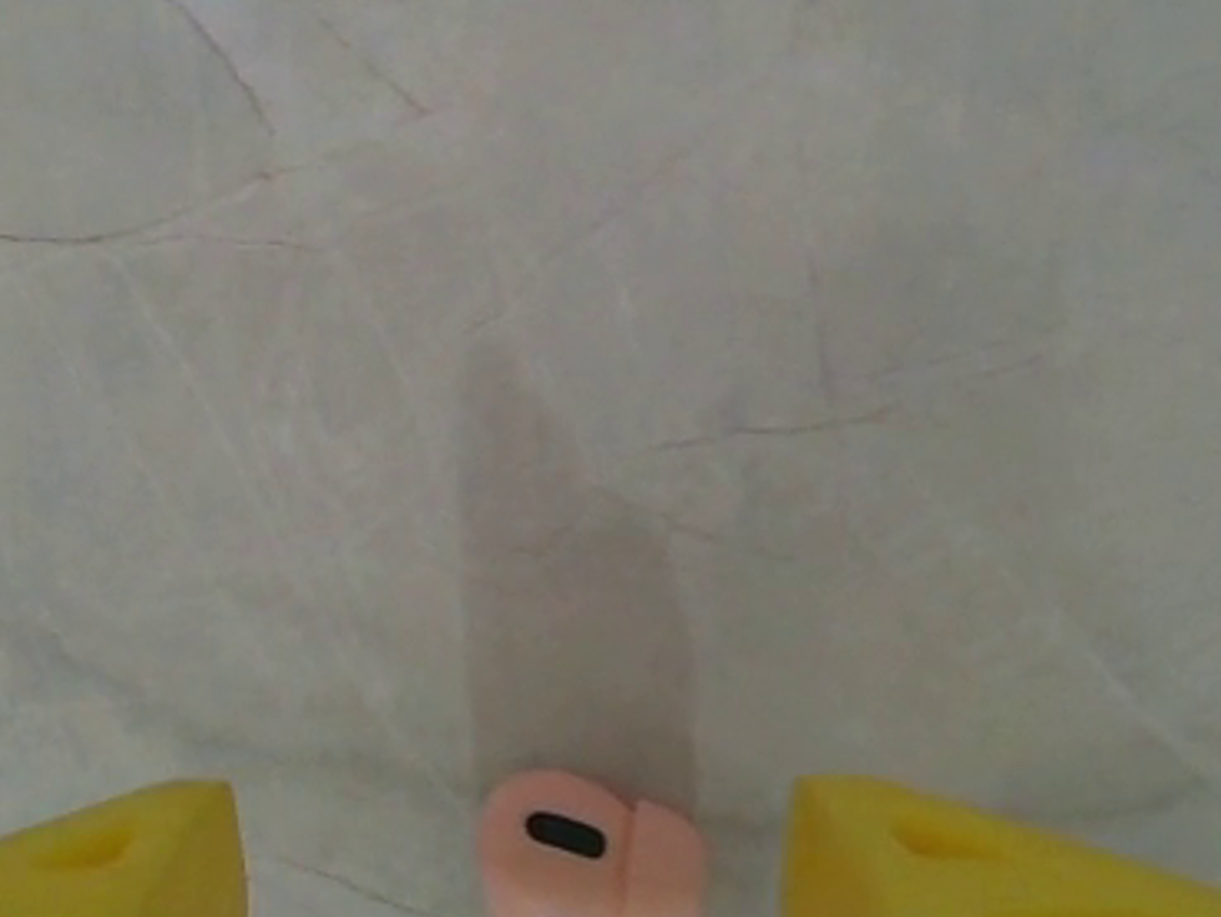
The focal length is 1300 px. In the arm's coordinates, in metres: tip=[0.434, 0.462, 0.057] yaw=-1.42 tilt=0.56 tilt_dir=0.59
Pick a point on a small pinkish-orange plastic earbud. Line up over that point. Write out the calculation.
Small pinkish-orange plastic earbud: at (587, 872)
Spot straight below the gripper: (602, 726)
Gap right in the image ≈ 0.001 m
Gap up in the image ≈ -0.010 m
Image right, in the arm's axes = (cos(yaw), sin(yaw)) = (cos(-1.42), sin(-1.42)) = (0.150, -0.989)
Image up, in the arm's axes = (-sin(yaw), cos(yaw)) = (0.989, 0.150)
Move = gap right × image right + gap up × image up = 0.001 × (0.150, -0.989) + (-0.010) × (0.989, 0.150) = (-0.010, -0.002) m
Target = tip + move = (0.434, 0.462) + (-0.010, -0.002) = (0.424, 0.460) m
Length of the move = √((-0.010)² + (-0.002)²) = 0.010 m
Lined up already (within 0.02 m)? 0.010 < 0.02, so yes
